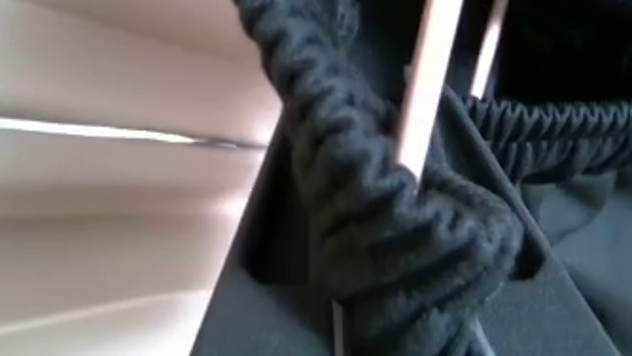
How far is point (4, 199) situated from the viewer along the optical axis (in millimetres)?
643

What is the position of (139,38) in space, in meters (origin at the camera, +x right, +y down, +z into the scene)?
(-0.212, -0.168, 0.730)

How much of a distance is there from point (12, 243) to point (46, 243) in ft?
0.147

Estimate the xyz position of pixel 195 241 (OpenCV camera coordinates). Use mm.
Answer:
(-182, 93, 954)

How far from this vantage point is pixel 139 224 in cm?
83.5

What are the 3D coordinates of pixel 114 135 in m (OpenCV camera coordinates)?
(-0.242, -0.053, 0.743)

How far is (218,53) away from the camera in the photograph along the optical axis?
862 mm

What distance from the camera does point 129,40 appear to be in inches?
28.14

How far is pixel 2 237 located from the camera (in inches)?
25.73

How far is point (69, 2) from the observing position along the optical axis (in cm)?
62.7

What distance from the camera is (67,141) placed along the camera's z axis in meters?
0.683

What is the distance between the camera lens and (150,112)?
0.783m

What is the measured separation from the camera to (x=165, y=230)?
2.907 ft
